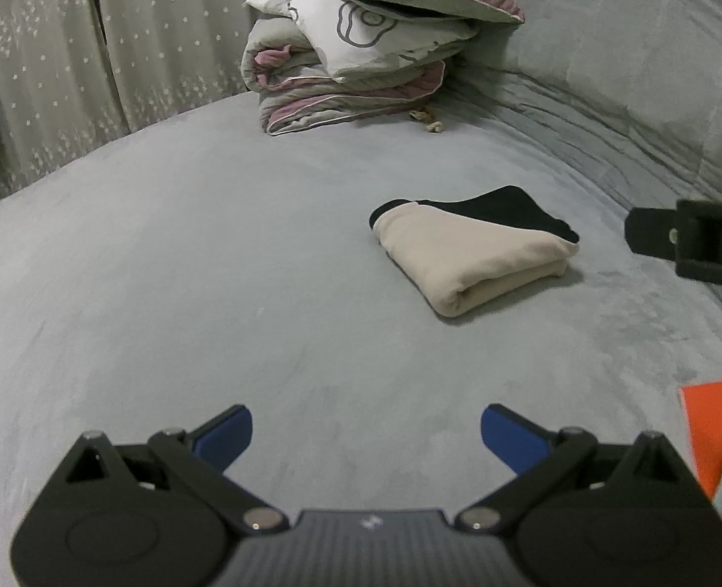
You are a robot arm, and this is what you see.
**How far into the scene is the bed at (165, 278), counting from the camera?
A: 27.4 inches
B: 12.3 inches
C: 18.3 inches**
C

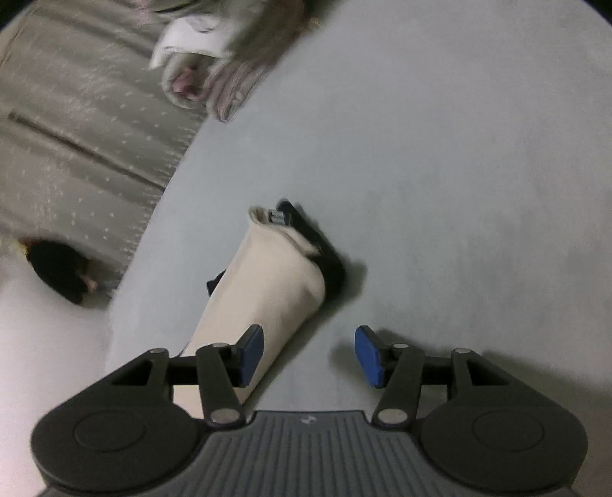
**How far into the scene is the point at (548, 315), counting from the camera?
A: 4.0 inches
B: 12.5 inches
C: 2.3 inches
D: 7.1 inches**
A

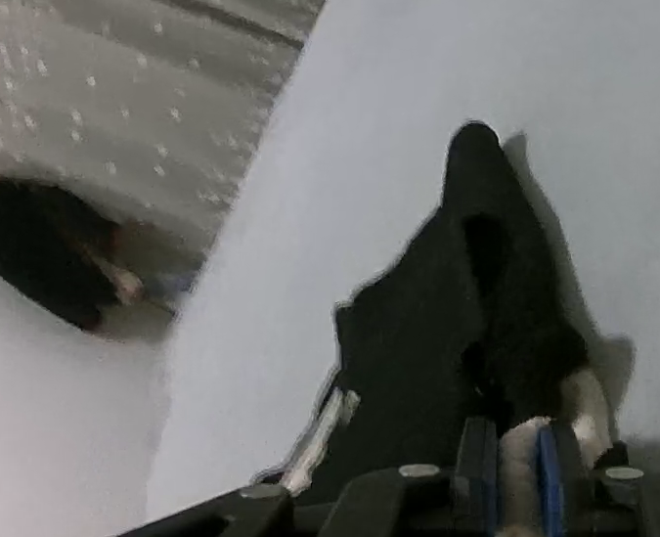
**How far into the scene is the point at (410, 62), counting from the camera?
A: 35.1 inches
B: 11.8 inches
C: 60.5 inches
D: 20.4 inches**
D

